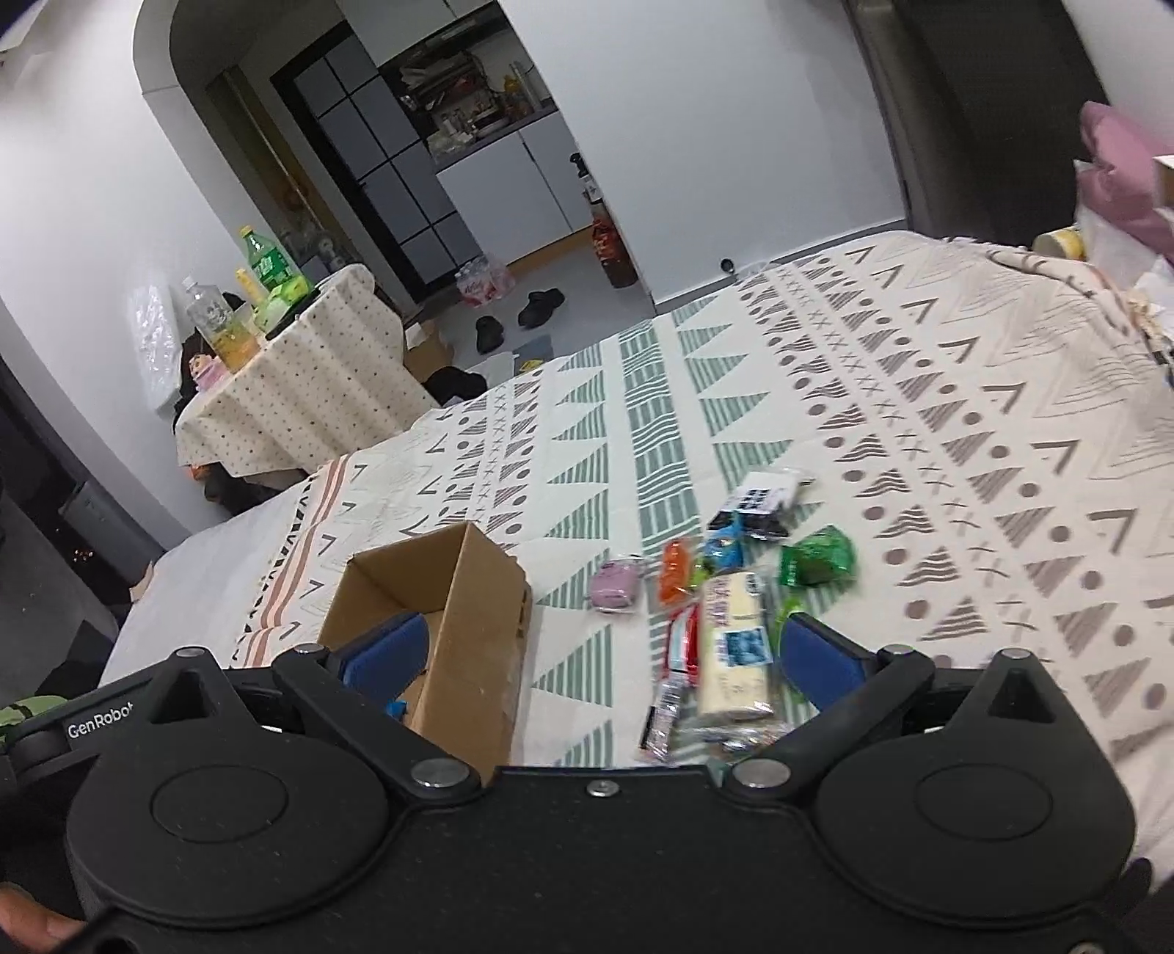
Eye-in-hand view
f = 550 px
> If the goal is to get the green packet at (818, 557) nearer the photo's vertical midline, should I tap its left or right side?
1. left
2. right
2. right
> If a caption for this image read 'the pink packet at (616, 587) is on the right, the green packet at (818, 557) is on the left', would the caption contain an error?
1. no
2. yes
2. yes
